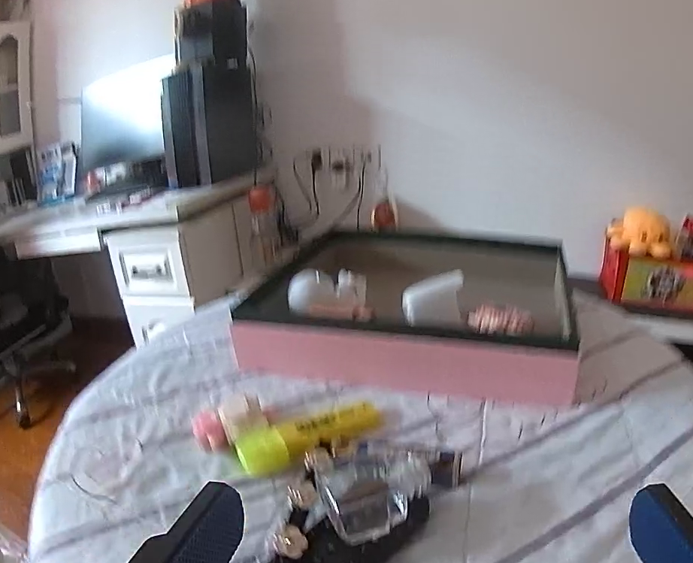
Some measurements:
Operator: Which is farther out, the spot at (71, 381) or the pink box at (405, 360)?
Robot: The spot at (71, 381)
Operator: The pink-and-white block toy at (224, 425) — depth? A rough figure will do.
Robot: About 1 foot
Operator: Estimate how far from the lens the spot at (146, 287) is. A rough figure will do.
Robot: About 4 feet
Operator: depth of the orange plush at (645, 229)
A rough figure will do.
Robot: About 3 feet
Operator: Say the depth of the yellow highlighter at (307, 433). A rough figure will do.
Robot: About 1 foot
